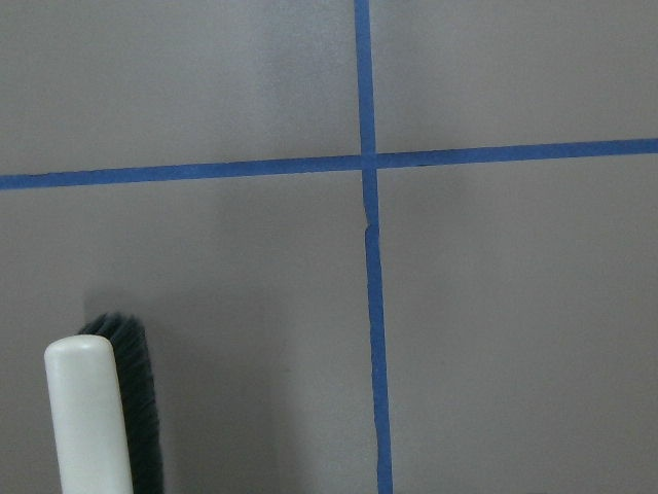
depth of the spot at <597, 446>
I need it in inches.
12.5 in
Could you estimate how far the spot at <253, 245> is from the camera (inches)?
12.7 in
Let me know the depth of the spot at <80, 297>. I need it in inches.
12.8 in
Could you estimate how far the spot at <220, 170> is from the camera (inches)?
12.7 in
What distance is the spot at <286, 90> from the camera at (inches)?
12.6 in
